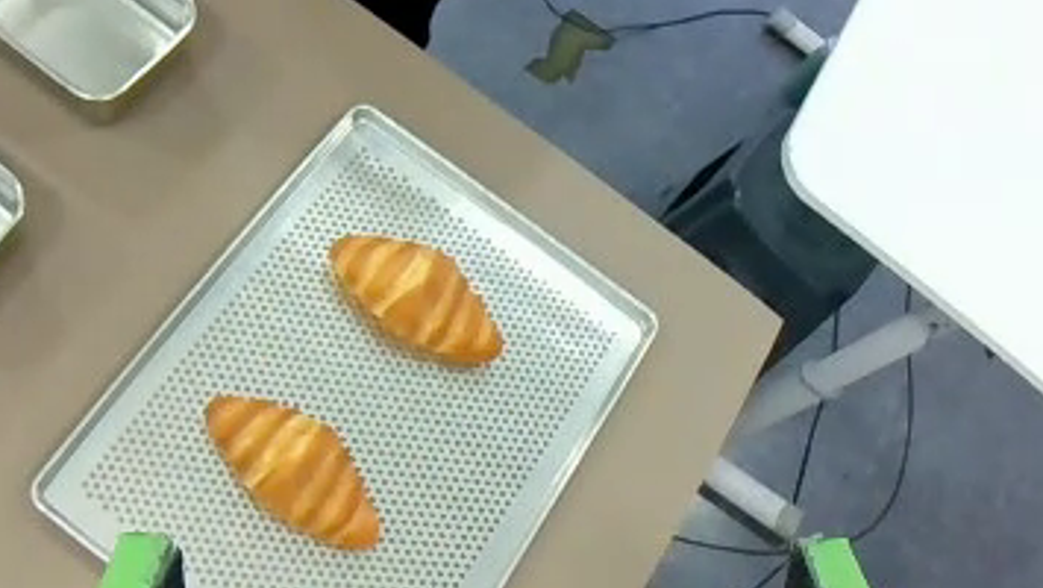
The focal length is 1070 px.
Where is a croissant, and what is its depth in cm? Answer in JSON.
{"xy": [292, 463], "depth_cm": 69.2}
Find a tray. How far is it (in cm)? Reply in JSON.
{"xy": [468, 454], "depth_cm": 77.9}
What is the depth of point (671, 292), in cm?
88.5
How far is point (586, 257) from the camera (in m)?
0.875
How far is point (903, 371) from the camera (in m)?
2.014
